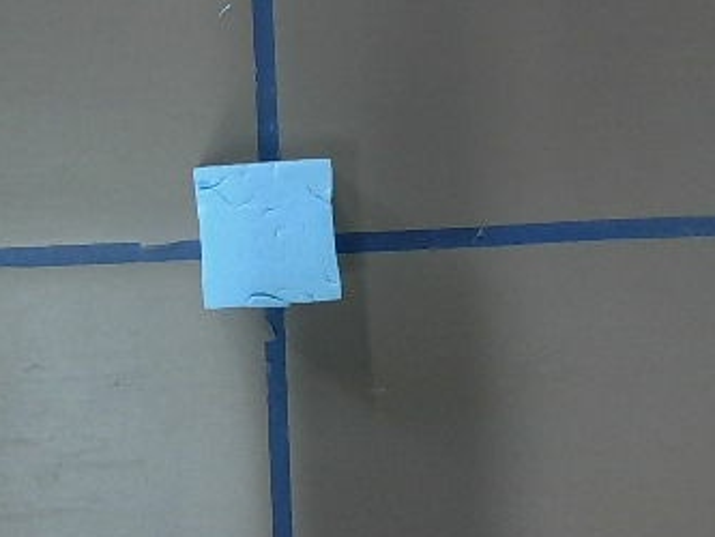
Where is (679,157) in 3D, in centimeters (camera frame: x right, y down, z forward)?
(15.3, -5.3, 49.9)

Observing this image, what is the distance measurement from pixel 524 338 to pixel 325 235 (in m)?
0.132

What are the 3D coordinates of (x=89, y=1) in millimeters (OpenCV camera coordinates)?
(-127, -127, 457)

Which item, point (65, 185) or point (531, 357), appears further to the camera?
point (531, 357)

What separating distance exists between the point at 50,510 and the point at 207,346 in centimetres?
11.3

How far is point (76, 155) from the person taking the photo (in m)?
0.465

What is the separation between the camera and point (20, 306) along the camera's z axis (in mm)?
470

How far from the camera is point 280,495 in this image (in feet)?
1.627

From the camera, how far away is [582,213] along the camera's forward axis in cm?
49.7

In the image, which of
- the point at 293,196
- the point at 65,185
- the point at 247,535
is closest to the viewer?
the point at 293,196

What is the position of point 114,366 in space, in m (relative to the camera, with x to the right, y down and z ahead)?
(-0.118, 0.048, 0.479)

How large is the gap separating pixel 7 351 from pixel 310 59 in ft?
0.669

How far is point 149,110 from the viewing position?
46.7 centimetres

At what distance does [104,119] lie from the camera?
1.525 feet

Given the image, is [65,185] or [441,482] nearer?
[65,185]

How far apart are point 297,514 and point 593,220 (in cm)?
20.4

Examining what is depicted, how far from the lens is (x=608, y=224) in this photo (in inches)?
19.64

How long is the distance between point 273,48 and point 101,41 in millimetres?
82

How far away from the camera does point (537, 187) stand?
19.40 inches

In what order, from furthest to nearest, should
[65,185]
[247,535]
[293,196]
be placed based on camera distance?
[247,535]
[65,185]
[293,196]

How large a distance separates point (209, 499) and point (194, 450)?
0.086 ft

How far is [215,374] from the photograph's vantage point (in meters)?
0.485

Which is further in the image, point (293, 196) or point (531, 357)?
point (531, 357)
